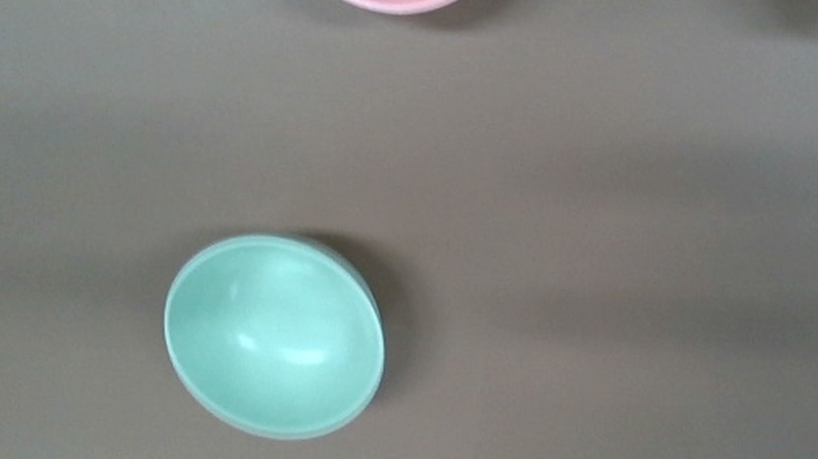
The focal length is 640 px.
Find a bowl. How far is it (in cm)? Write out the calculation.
Location: (274, 319)
Edge pixels: (165, 337), (382, 337)
Apparent size = 382 − 165 = 217 px
Actual size ≈ 13.8 cm
Distance from the camera = focal length × actual size ÷ apparent size = 640 × 13.8 ÷ 217 = 40.7 cm
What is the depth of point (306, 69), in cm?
38.2
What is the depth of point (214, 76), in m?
0.385
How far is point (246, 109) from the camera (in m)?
0.392
